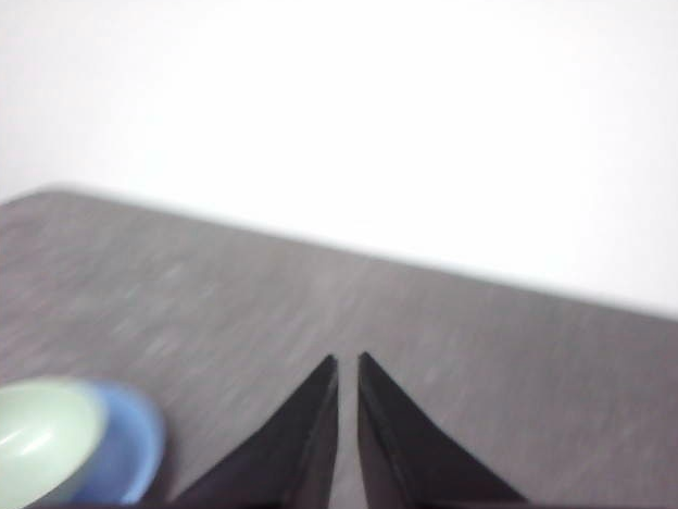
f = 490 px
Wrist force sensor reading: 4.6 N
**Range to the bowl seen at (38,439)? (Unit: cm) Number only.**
43.2

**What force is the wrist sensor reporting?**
The wrist sensor is reporting a force of 4.6 N.

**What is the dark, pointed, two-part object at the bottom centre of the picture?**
It is the gripper, with its two dark fingers pointing upwards.

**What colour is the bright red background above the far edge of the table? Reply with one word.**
White

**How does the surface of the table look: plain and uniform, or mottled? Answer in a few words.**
Mottled, with blurry lighter patches

